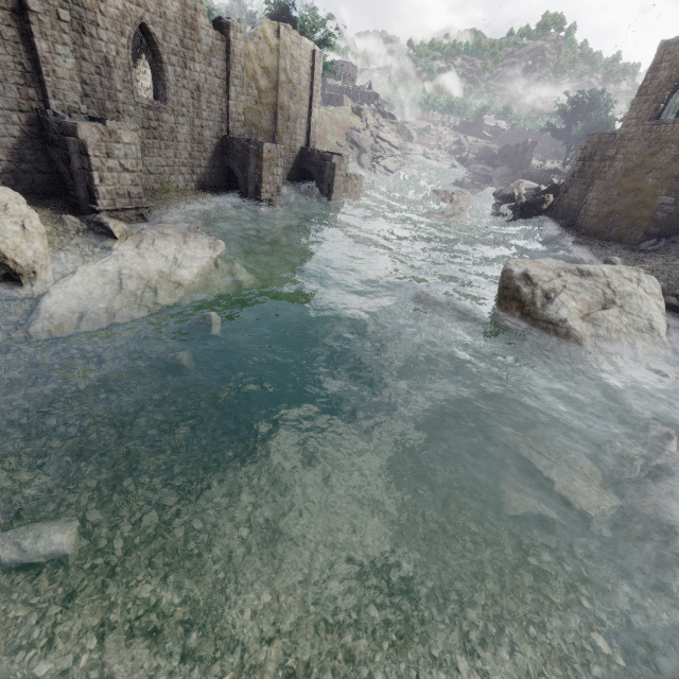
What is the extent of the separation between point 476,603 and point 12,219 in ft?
47.5

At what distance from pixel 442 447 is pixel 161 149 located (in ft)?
64.6

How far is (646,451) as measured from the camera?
826 centimetres

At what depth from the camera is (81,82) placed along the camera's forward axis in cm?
1384

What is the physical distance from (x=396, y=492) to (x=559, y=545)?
3291 millimetres

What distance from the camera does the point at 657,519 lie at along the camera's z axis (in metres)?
6.80

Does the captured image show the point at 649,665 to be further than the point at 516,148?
No

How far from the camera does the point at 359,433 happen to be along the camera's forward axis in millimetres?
8688

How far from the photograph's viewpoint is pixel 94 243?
12547 mm

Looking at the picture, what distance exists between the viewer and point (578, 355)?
1104 centimetres

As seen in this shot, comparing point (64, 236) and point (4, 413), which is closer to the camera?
point (4, 413)

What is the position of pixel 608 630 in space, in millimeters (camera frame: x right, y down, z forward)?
(4391, 4755, 5543)

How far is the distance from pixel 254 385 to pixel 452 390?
19.8ft

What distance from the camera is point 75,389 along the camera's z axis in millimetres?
7852

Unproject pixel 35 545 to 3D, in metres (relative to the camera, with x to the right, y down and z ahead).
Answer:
(-4.48, 3.04, 5.00)

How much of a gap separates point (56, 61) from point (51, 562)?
55.5 feet

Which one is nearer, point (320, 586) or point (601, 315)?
point (320, 586)

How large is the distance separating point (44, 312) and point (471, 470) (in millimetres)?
11738

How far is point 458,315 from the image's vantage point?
13102 mm

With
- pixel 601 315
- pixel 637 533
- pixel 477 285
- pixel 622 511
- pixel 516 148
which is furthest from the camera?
pixel 516 148

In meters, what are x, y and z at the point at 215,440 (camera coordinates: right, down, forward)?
(-2.79, 2.29, 7.68)

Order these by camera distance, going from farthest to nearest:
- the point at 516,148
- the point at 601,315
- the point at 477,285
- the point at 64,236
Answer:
the point at 516,148 → the point at 477,285 → the point at 64,236 → the point at 601,315

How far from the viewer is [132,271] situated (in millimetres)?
11211
